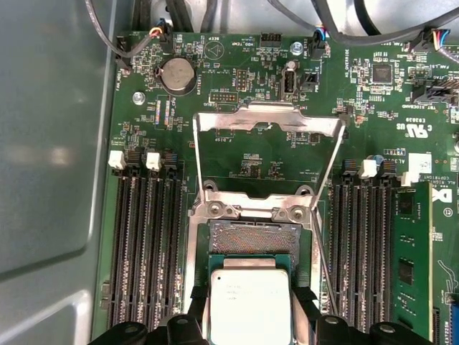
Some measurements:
Question: If a printed copy of the photo were rotated by 180 degrees twice, where would the green board at (396, 129) be, left or right?
Answer: right

Question: Bucketing x into two bins where bin 0 is the left half, which does the chip at (381, 71) fall in, column 0 or column 1?
Answer: column 1

